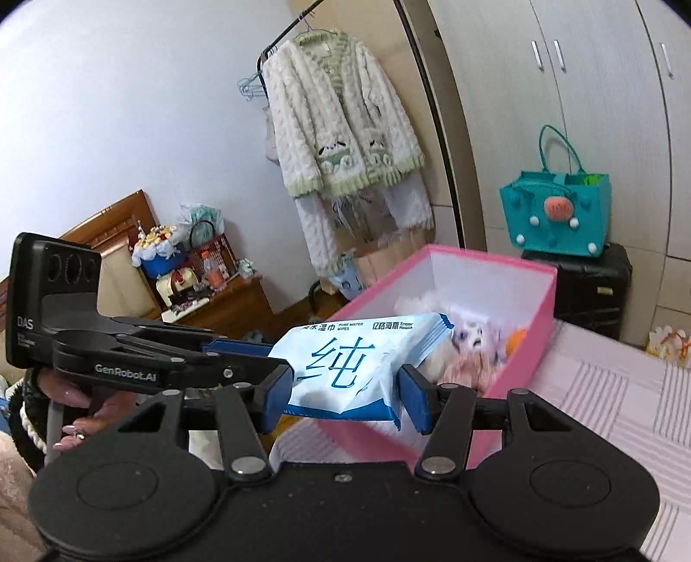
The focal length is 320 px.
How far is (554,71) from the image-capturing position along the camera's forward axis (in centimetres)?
60.2

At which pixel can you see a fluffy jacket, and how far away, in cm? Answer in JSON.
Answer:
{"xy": [341, 121], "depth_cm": 103.1}

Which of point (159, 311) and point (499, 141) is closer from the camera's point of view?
point (499, 141)

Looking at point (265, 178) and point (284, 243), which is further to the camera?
point (284, 243)

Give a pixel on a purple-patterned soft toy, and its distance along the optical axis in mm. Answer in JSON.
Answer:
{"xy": [473, 335], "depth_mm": 378}

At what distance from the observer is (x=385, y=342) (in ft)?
0.553

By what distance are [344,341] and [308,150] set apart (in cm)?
100.2

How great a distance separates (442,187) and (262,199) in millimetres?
921

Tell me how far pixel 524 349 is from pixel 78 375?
1.103 feet

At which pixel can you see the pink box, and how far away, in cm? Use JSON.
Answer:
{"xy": [549, 303], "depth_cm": 31.0}

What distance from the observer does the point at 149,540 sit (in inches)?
1.24

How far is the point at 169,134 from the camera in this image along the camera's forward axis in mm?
1246

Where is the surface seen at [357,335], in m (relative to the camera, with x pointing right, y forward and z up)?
(0.009, 0.179, -0.020)

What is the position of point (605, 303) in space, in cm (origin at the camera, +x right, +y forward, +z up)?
(73.8, 67.7, -0.9)

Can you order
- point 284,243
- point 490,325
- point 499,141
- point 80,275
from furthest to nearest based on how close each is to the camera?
point 284,243, point 499,141, point 490,325, point 80,275

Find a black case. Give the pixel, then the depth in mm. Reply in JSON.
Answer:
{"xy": [592, 290], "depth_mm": 692}

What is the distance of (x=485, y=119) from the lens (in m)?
0.874

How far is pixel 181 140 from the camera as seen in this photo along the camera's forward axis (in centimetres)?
129.0

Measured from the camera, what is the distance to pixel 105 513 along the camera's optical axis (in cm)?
3.3

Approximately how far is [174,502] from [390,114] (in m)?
1.306

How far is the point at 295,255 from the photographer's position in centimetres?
181.3

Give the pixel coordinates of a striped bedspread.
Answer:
(613,415)
